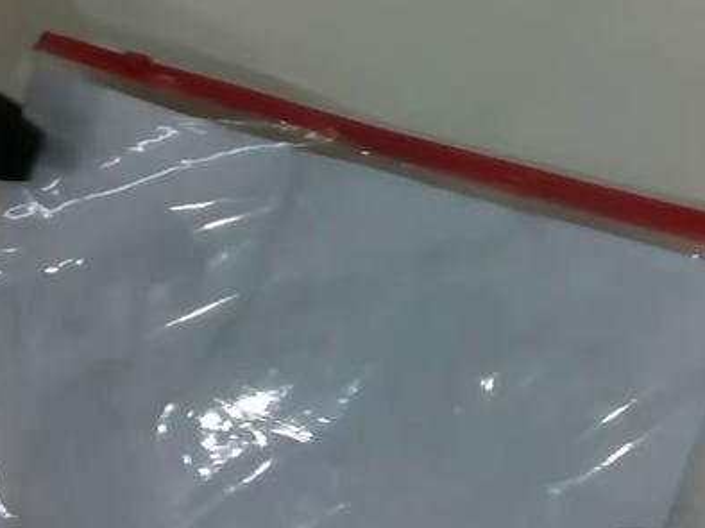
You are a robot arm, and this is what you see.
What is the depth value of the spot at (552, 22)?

Around 39.9 cm.

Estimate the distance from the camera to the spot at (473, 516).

Around 35.1 cm.

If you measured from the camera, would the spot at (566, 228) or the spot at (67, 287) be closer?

The spot at (566, 228).

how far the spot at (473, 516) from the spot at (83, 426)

Around 16.1 cm.

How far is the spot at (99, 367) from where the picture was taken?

Around 42.9 cm.

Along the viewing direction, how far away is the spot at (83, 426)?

Around 42.3 cm.

